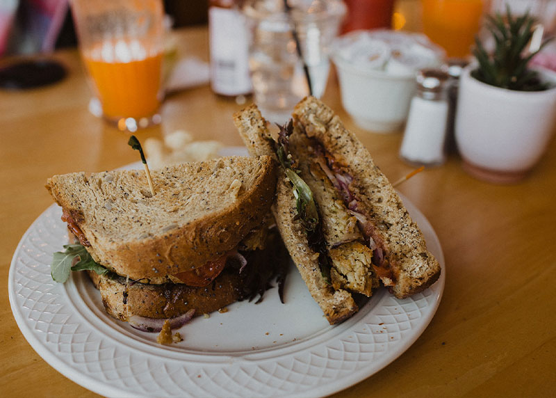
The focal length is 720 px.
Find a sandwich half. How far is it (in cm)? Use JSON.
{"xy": [173, 235], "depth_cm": 43.1}
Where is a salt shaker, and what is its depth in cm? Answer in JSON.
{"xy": [427, 120], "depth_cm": 60.2}
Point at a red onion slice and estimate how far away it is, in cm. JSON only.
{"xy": [159, 322], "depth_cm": 44.7}
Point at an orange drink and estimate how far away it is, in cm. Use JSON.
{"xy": [126, 85], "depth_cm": 65.5}
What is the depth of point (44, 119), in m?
0.686
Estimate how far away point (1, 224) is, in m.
0.530
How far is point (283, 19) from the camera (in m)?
0.659
